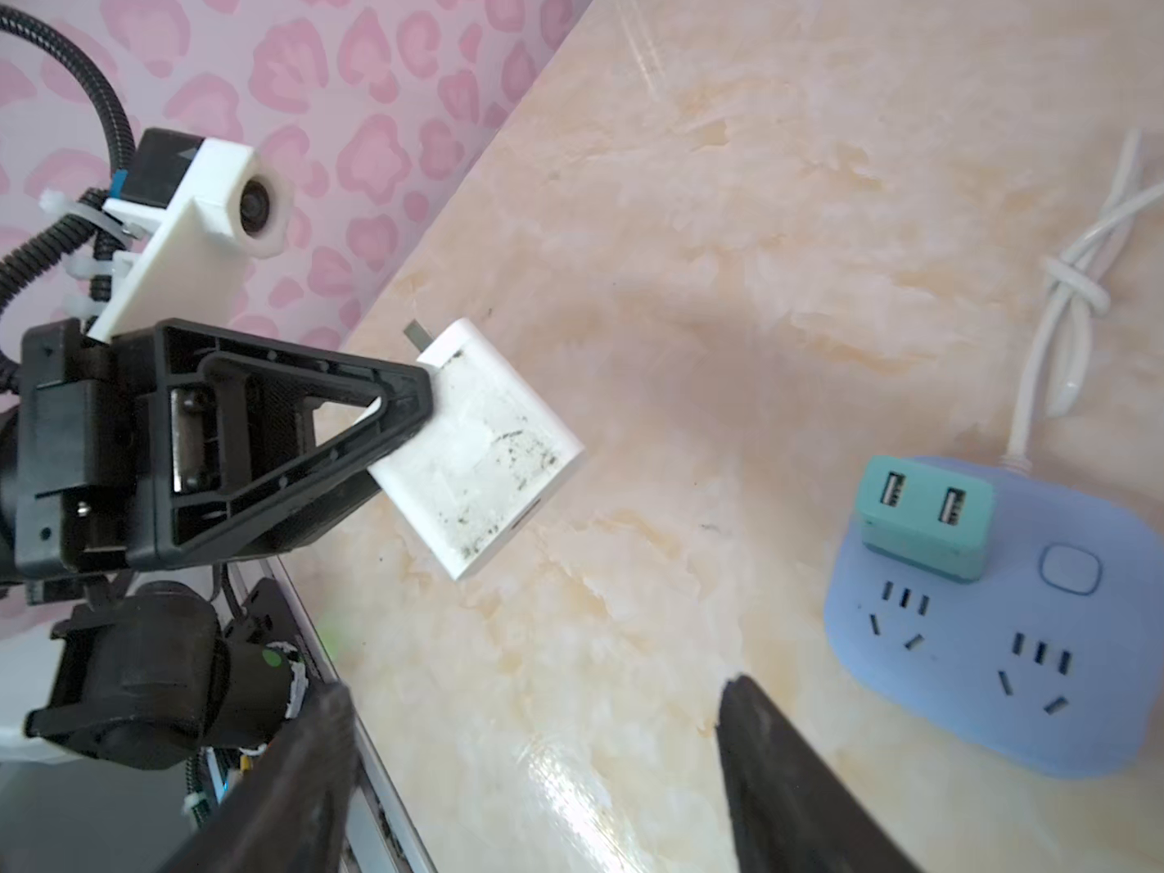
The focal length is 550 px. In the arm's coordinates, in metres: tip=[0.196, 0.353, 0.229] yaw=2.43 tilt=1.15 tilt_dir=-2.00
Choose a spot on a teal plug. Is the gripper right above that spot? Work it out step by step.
Teal plug: at (924, 510)
Going straight down, the gripper lands at: (780, 774)
Gap right in the picture ~ 0.080 m
Gap up in the picture ~ 0.071 m
Picture right, in the arm's axes = (cos(yaw), sin(yaw)) = (cos(2.43), sin(2.43)) = (-0.757, 0.653)
Picture up, in the arm's axes = (-sin(yaw), cos(yaw)) = (-0.653, -0.757)
Move = gap right * picture right + gap up * picture up = 0.080 * (-0.757, 0.653) + 0.071 * (-0.653, -0.757) = (-0.107, -0.002) m
Goal = tip + move = (0.196, 0.353) + (-0.107, -0.002) = (0.089, 0.351) m
Length of the move = sqrt((-0.107)**2 + (-0.002)**2) = 0.107 m
Lined up (within 0.02 m)? 0.107 >= 0.02, so no
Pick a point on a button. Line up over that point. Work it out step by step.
Button: at (1071, 568)
Going straight down, the gripper lands at: (780, 774)
Gap right in the picture ~ 0.123 m
Gap up in the picture ~ 0.057 m
Picture right, in the arm's axes = (cos(yaw), sin(yaw)) = (cos(2.43), sin(2.43)) = (-0.757, 0.653)
Picture up, in the arm's axes = (-sin(yaw), cos(yaw)) = (-0.653, -0.757)
Move = gap right * picture right + gap up * picture up = 0.123 * (-0.757, 0.653) + 0.057 * (-0.653, -0.757) = (-0.130, 0.037) m
Goal = tip + move = (0.196, 0.353) + (-0.130, 0.037) = (0.066, 0.390) m
Length of the move = sqrt((-0.130)**2 + 0.037**2) = 0.135 m
Already lined up (within 0.02 m)? 0.135 >= 0.02, so no
